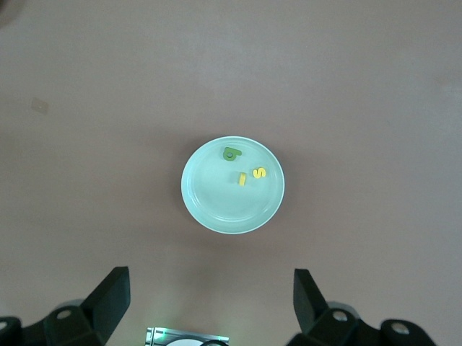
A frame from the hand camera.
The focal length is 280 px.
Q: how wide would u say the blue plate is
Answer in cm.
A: roughly 19.8 cm
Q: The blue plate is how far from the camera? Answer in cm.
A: Close to 55.2 cm.
